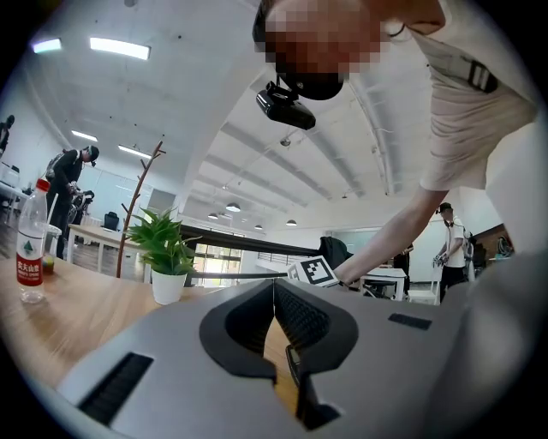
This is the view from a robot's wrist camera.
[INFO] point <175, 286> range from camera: 0.29 m
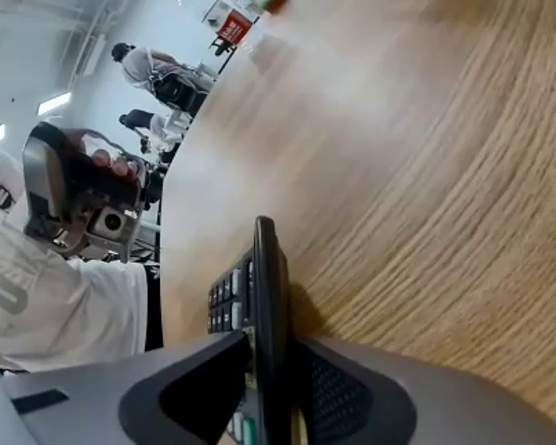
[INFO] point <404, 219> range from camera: 0.09 m
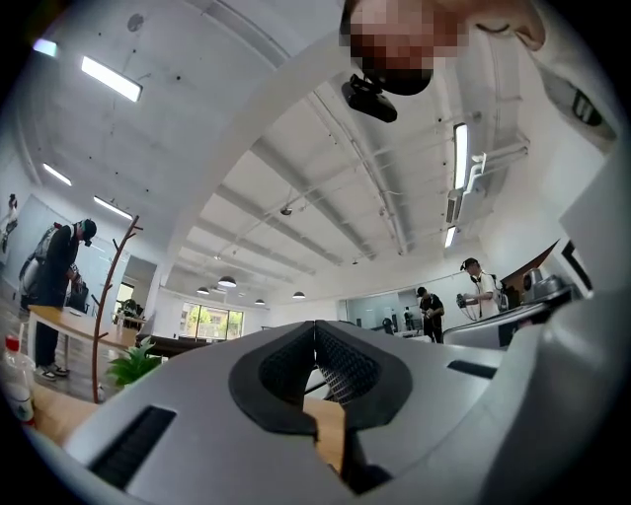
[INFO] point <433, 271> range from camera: 4.35 m
